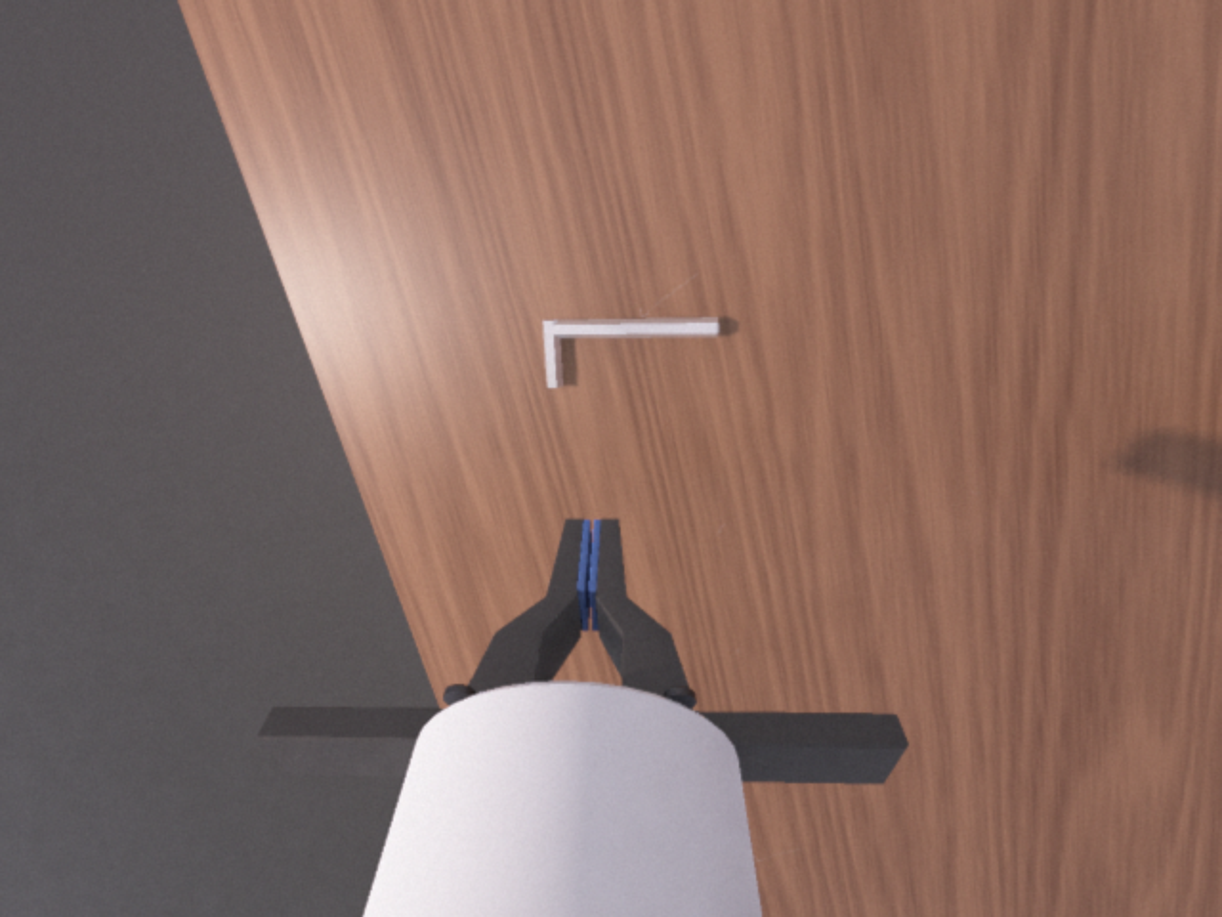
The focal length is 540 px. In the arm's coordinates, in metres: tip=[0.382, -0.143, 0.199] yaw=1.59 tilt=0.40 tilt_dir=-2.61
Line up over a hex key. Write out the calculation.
Hex key: pixel (617, 331)
Going straight down, the gripper lands at: (668, 416)
Error right in the image ≈ -0.023 m
Error up in the image ≈ 0.041 m
Image right, in the arm's axes = (cos(yaw), sin(yaw)) = (cos(1.59), sin(1.59)) = (-0.019, 1.000)
Image up, in the arm's axes = (-sin(yaw), cos(yaw)) = (-1.000, -0.019)
Move = error right · image right + error up · image up = -0.023 · (-0.019, 1.000) + 0.041 · (-1.000, -0.019) = (-0.041, -0.024) m
Goal = tip + move = (0.382, -0.143) + (-0.041, -0.024) = (0.341, -0.167) m
Length of the move = √((-0.041)² + (-0.024)²) = 0.048 m
Lined up already (within 0.02 m)? 0.048 ≥ 0.02, so no
